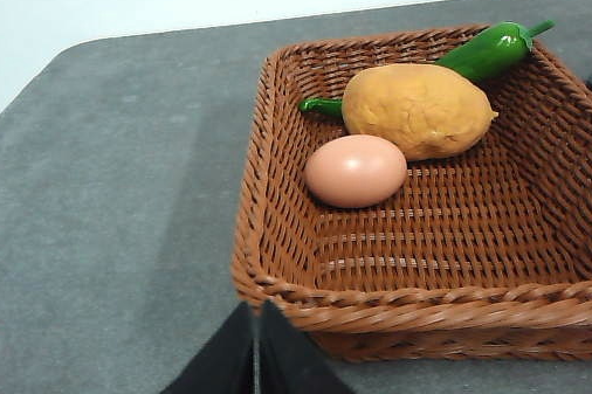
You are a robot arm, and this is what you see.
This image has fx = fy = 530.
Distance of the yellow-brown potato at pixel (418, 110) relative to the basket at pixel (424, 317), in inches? 6.5 in
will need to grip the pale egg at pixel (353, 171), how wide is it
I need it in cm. The pale egg at pixel (353, 171): about 6.0 cm.
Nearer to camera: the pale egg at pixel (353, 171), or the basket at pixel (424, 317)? The basket, I think.
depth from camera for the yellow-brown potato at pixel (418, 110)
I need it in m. It's about 0.321 m away.
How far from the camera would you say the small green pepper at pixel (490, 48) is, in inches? That's 14.3 in.
